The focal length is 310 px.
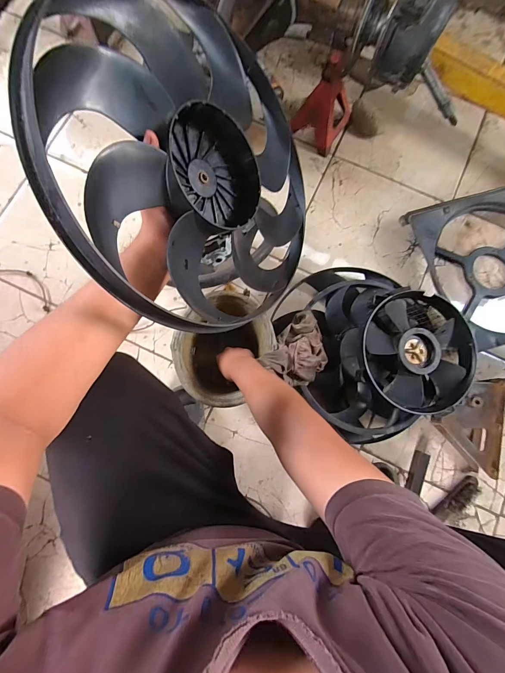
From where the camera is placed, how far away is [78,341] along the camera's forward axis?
326 mm

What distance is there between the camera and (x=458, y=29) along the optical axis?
3.337 ft

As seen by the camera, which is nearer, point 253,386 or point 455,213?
point 253,386

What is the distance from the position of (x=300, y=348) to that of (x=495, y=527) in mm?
659

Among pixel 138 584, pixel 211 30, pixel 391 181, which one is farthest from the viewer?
pixel 391 181

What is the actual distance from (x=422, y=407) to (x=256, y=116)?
28.16 inches

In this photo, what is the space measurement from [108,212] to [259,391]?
1.196 feet

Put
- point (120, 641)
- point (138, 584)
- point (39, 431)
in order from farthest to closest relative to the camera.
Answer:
point (39, 431)
point (138, 584)
point (120, 641)

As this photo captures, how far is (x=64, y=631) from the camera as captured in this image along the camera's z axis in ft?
0.65

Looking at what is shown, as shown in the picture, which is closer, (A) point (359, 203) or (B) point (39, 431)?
(B) point (39, 431)

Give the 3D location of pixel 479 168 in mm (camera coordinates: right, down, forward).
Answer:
(707, -523, 962)

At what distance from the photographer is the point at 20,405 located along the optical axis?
0.973 feet

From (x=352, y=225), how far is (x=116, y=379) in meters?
0.82

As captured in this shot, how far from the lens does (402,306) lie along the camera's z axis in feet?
2.56

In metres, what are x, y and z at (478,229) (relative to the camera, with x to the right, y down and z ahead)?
(0.685, -0.325, 0.937)

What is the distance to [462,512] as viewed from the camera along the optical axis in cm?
76.5

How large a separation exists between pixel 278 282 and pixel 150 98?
260mm

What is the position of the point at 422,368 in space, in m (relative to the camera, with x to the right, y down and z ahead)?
(0.410, 0.077, 0.743)

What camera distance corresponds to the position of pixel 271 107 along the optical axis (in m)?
0.45

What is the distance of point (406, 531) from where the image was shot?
281 millimetres

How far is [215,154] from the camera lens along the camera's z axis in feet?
1.32

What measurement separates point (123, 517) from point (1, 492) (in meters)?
0.19

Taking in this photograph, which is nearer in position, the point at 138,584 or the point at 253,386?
the point at 138,584
